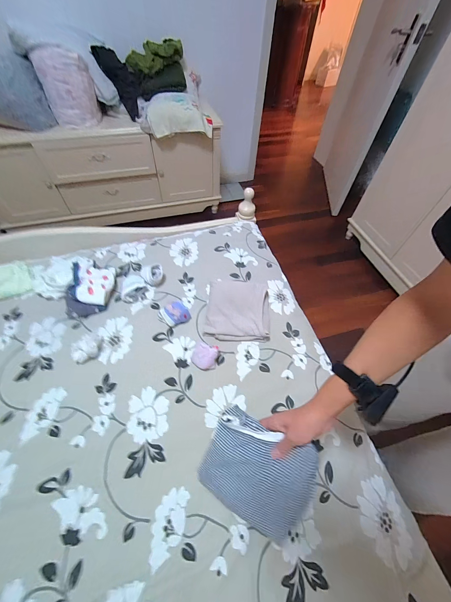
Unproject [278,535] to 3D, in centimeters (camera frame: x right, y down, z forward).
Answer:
(10.8, 47.4, 48.3)

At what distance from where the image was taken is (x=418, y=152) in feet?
4.214

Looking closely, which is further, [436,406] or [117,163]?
[117,163]

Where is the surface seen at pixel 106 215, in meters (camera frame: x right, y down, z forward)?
(-0.828, -0.596, 1.660)

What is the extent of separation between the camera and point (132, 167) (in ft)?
4.800

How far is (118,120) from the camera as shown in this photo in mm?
1355

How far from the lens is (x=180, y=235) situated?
1.001 meters

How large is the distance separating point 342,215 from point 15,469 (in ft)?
7.341

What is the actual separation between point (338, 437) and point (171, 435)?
0.415 meters

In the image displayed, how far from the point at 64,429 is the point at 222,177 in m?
2.231

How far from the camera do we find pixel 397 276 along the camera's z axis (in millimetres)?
1496

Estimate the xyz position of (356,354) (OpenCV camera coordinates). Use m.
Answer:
(0.209, 0.083, 0.382)

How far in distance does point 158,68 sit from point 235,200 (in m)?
0.934

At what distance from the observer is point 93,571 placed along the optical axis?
45.3 cm

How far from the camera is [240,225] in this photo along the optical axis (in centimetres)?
104.0

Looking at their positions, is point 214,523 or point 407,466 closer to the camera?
point 214,523

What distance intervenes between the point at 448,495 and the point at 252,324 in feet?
1.913

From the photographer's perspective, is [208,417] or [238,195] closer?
[208,417]

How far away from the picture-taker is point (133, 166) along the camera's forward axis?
145.8cm

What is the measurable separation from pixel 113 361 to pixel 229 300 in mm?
387

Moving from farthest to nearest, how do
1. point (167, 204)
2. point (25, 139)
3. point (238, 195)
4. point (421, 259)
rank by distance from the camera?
1. point (238, 195)
2. point (167, 204)
3. point (421, 259)
4. point (25, 139)

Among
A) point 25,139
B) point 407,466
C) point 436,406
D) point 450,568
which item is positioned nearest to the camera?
point 436,406

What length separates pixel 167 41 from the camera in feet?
4.165
